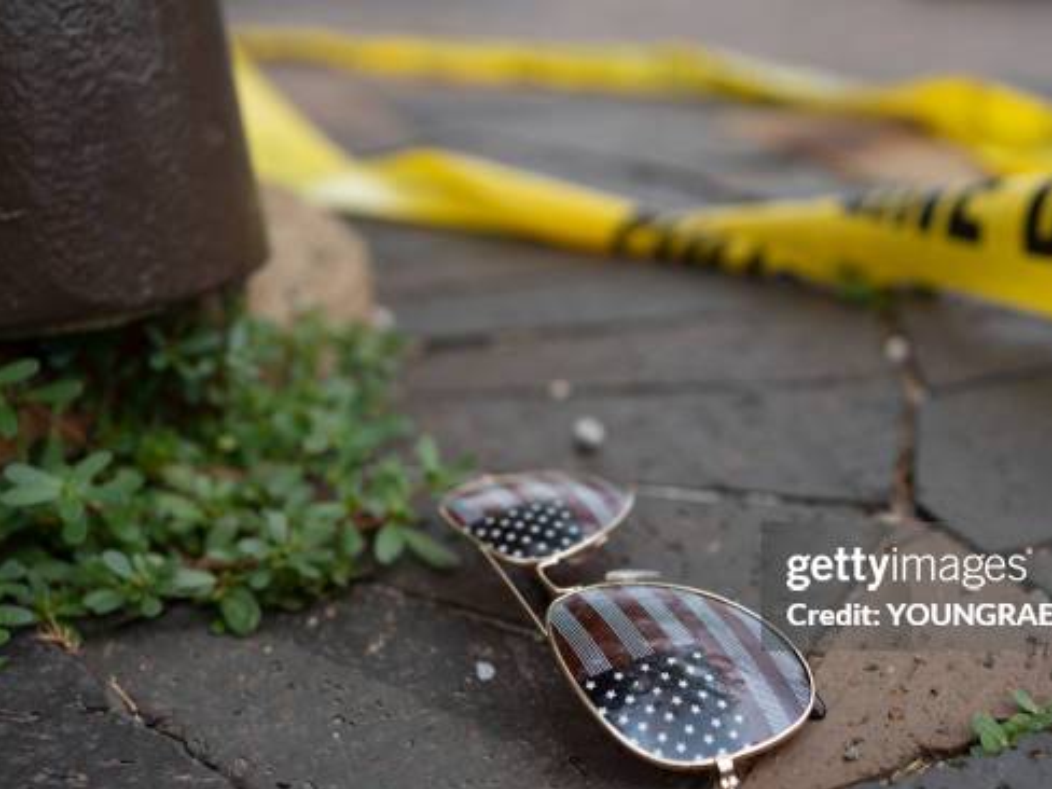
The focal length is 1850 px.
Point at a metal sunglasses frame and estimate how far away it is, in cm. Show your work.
Position in the image: (615, 583)
Edge pixels: (455, 488), (774, 746)
Span in the image = √((774 - 455)² + (746 - 488)²) = 410 px
Real span ≈ 11.6 cm
Depth = focal length · real span / span in the image = 1850 · 11.6 / 410 = 52.3 cm
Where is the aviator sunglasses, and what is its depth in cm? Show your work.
Position in the image: (639, 630)
Edge pixels: (466, 483), (777, 742)
Span in the image = √((777 - 466)² + (742 - 483)²) = 405 px
Real span ≈ 10.4 cm
Depth = focal length · real span / span in the image = 1850 · 10.4 / 405 = 47.5 cm
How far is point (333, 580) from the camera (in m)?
0.543
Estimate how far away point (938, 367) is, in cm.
68.4
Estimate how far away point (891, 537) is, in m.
0.562
